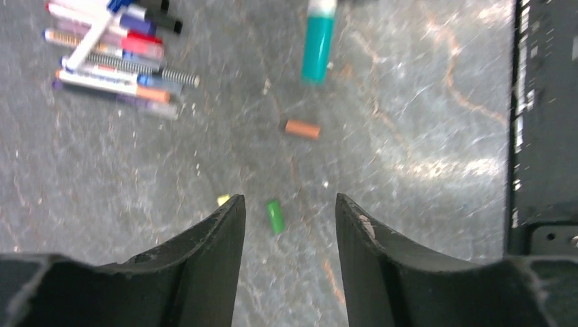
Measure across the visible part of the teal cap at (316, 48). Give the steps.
Physical size ≈ 1.2 cm
Opposite edges: (304, 47), (329, 51)
Apparent size = √((329 − 304)² + (51 − 47)²) = 25 px
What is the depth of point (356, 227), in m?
0.100
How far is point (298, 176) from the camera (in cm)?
28.9
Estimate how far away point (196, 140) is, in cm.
29.9
